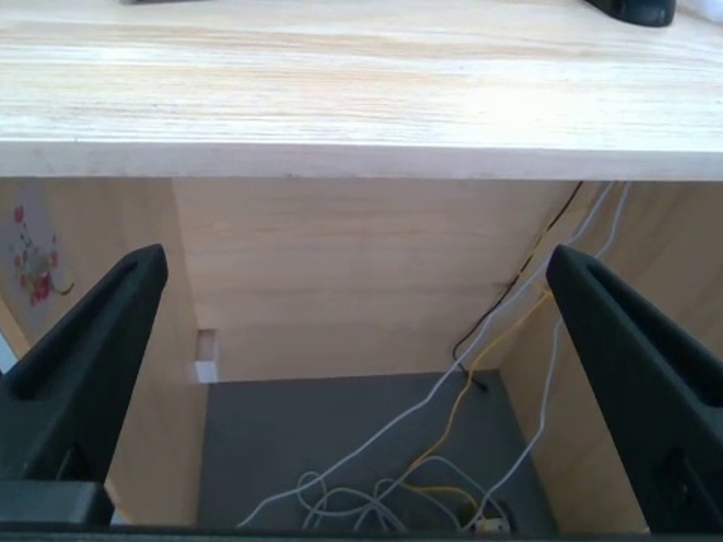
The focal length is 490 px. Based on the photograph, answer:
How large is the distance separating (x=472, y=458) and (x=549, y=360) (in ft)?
0.912

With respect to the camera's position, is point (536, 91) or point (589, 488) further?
point (589, 488)

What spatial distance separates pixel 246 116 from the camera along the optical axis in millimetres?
188

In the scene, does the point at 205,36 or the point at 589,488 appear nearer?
the point at 205,36

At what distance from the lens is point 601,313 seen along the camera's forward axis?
4.45 inches

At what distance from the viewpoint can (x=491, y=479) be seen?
3.624 ft

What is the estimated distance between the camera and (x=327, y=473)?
41.52 inches

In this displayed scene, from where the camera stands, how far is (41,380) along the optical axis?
8.1 centimetres

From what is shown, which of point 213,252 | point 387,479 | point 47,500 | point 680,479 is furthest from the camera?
point 387,479

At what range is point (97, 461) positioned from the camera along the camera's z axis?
0.087m

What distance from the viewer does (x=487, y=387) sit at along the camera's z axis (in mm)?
1241

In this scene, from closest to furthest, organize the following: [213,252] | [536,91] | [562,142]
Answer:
[562,142] → [536,91] → [213,252]

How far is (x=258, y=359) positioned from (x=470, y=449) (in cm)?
52.4

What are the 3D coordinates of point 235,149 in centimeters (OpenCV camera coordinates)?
(-4.4, -4.2, 17.0)

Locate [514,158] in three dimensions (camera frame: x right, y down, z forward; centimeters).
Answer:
(5.4, -4.0, 18.2)

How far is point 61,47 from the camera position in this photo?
0.759 feet

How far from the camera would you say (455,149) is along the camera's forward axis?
0.177m

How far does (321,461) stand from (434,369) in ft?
1.218

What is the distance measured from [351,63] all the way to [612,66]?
0.140 meters

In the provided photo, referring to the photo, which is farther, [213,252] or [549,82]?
[213,252]

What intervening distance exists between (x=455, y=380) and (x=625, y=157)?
1.098m

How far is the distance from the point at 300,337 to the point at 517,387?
1.766ft

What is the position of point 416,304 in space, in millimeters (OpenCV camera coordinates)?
(113, 74, 1066)
